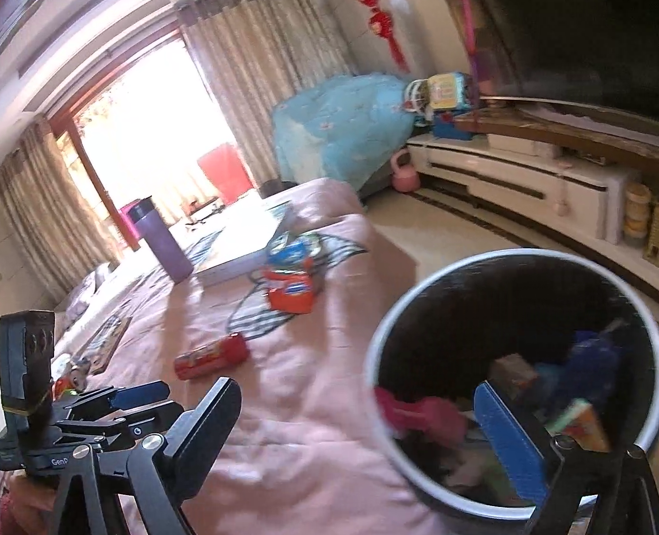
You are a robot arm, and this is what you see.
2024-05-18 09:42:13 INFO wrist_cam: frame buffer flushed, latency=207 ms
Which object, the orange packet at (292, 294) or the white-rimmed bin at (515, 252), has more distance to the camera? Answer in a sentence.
The orange packet lies farther out.

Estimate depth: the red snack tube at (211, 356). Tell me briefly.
Looks like 10.2 in.

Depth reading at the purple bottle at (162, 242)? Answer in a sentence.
I'd estimate 19.6 in.

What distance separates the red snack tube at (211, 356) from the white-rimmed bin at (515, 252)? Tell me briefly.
About 11.2 in apart.

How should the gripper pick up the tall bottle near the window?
Close the jaws gently around the middle of its body and keep it upright while lifting, in case there is liquid inside.

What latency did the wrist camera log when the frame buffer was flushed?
The logged latency was 207 ms.

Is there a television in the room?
Yes, there is a large dark-screened television above the low cabinet.

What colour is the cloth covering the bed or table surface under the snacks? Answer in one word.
Pink

